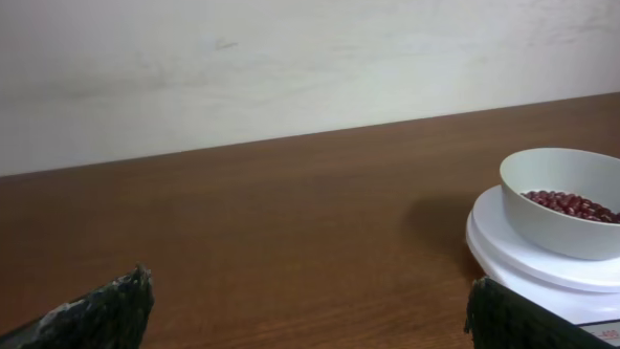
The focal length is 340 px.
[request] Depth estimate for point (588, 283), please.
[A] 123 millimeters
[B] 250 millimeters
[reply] [B] 250 millimeters
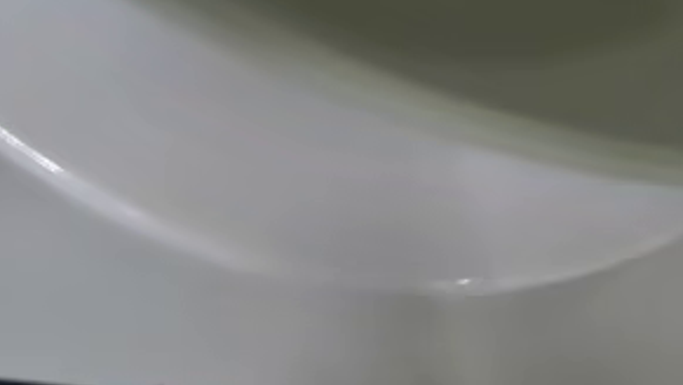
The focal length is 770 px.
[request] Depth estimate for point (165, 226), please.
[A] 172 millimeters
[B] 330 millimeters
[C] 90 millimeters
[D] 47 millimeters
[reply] [C] 90 millimeters
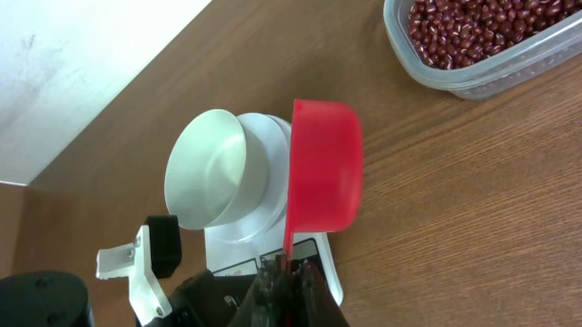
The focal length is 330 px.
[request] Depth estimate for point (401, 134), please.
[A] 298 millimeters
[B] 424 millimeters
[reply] [A] 298 millimeters
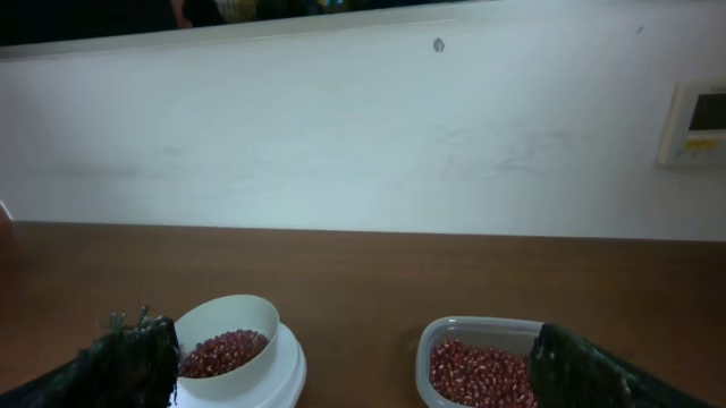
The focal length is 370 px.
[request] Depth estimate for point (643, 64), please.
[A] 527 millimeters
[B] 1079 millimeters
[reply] [A] 527 millimeters
